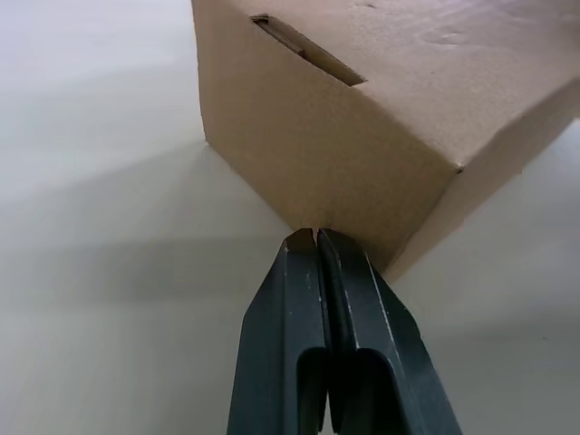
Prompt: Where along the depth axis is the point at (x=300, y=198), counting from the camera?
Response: 10.0 cm

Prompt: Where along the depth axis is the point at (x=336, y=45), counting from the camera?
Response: 7.8 cm

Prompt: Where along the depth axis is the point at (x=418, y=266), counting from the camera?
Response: 11.1 cm

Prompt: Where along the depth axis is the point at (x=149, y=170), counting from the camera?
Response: 12.4 cm

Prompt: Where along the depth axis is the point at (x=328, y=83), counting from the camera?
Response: 7.6 cm

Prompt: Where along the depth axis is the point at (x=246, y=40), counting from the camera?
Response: 8.6 cm

